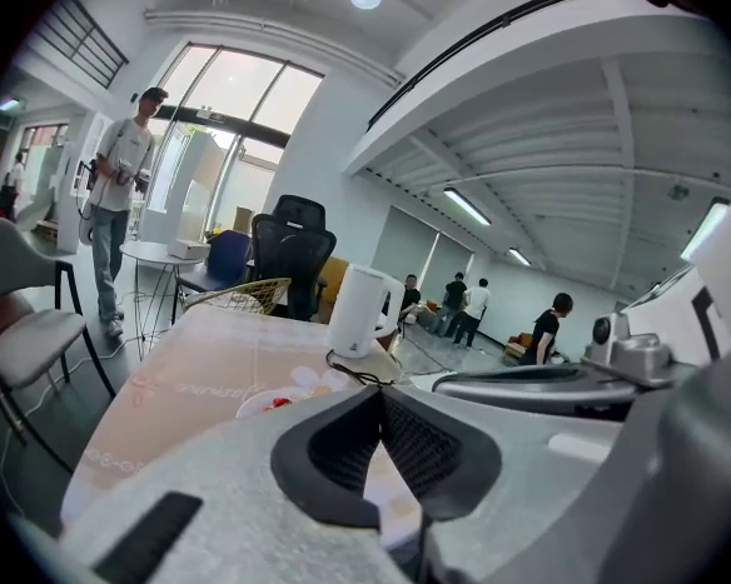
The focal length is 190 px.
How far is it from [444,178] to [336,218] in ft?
7.159

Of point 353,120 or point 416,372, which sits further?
point 353,120

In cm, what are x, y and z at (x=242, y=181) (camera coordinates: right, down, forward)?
(-243.2, -214.2, 307.0)

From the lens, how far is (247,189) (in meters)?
3.146

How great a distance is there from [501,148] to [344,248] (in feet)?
10.415

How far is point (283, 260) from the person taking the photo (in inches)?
44.74

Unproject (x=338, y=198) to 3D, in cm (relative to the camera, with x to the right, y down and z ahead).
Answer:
(-55.7, -188.9, 357.8)

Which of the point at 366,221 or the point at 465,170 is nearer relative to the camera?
the point at 465,170

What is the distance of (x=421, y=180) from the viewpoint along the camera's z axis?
3236 mm

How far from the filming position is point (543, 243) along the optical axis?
324.0cm

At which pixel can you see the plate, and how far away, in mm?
[269, 403], 293 mm

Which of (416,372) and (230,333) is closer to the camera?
(230,333)

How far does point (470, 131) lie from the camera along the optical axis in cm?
158.8

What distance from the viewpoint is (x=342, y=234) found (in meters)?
3.821

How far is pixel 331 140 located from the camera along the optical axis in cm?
314.4

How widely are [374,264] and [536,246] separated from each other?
13.265ft

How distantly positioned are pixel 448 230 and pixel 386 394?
5.403 metres

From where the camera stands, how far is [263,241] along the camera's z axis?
1.080 m
